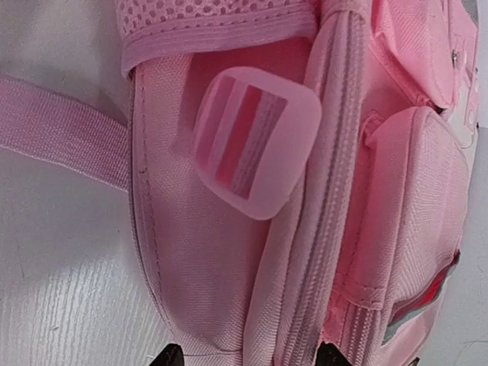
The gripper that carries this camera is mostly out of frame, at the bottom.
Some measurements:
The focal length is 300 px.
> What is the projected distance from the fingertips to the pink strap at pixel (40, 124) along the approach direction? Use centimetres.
3.6 cm.
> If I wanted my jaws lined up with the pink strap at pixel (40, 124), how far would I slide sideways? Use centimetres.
8.5 cm left.
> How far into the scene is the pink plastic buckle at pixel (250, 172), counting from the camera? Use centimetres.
7.4 cm.
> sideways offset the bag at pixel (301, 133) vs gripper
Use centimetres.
1.1 cm right.
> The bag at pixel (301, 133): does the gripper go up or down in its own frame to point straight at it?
Up.
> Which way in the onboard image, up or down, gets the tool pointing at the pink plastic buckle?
Up.
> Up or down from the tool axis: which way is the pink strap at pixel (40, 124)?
Up.
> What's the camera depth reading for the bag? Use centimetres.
6.9 cm.
